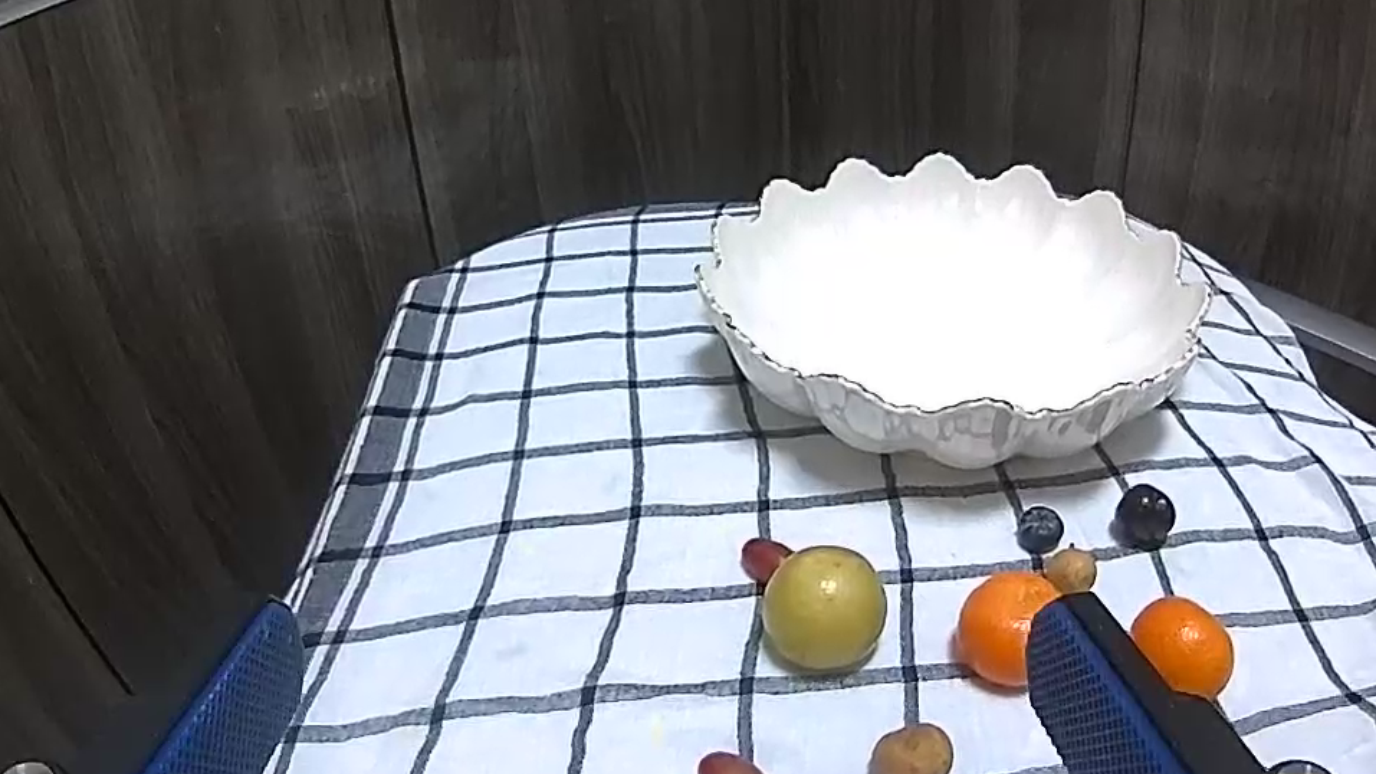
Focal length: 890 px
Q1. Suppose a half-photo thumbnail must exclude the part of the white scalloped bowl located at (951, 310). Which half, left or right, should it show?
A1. left

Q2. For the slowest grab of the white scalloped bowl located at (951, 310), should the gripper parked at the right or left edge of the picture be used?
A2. left

